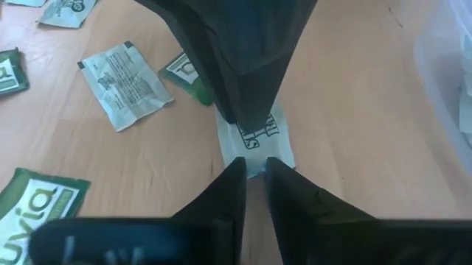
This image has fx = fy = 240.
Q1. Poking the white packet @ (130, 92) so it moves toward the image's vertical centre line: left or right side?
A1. left

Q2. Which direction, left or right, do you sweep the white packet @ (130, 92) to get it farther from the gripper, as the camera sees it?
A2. left

